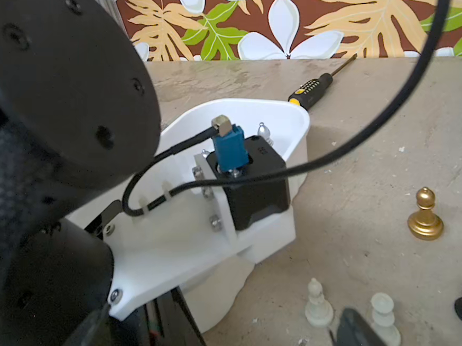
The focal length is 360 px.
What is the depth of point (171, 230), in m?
0.162
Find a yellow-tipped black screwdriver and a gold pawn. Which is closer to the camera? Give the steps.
Yellow-tipped black screwdriver: pixel (312, 89), depth: about 49.0 cm
Gold pawn: pixel (425, 223), depth: about 28.3 cm
Comparison: 28.3 < 49.0
Closer: gold pawn
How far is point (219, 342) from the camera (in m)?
0.262
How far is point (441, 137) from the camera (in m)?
0.378
